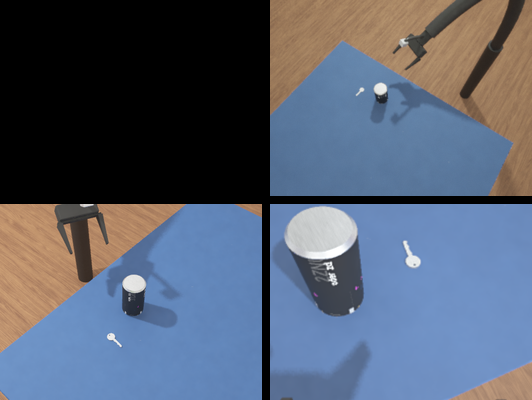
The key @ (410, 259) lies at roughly 36 cm from the camera.
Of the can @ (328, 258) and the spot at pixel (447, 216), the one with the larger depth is the spot at pixel (447, 216).
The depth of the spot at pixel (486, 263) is 37 cm.
